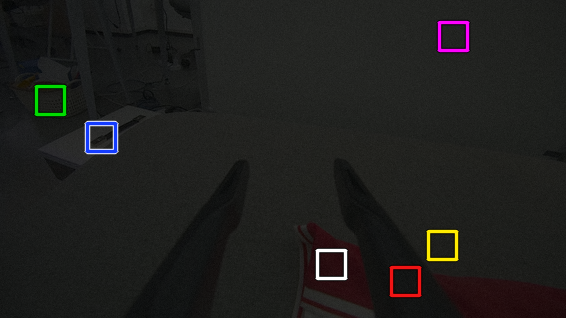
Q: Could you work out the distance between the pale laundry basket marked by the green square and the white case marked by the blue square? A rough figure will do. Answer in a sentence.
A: The pale laundry basket marked by the green square and the white case marked by the blue square are 0.63 metres apart.
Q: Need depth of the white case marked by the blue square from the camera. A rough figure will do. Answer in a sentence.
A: Judging by eye, the white case marked by the blue square is 0.66 metres from the camera.
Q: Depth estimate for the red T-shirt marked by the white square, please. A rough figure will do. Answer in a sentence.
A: Along the camera's viewing axis, the red T-shirt marked by the white square is 0.18 metres out.
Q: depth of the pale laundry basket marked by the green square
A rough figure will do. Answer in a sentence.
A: Measured from the camera, the pale laundry basket marked by the green square is 0.95 metres away.
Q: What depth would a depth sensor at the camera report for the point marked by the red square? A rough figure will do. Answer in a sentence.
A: Looking through the camera, the point marked by the red square is about 0.05 metres away.
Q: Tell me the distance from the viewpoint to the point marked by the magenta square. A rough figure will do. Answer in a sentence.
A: The scene depth at the point marked by the magenta square is 0.51 metres.
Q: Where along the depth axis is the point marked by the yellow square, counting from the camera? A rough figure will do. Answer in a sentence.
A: The point marked by the yellow square lies at roughly 0.24 metres from the camera.
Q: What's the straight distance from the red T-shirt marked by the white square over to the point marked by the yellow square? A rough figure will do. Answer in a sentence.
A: The direct distance between the red T-shirt marked by the white square and the point marked by the yellow square works out to 0.15 metres.
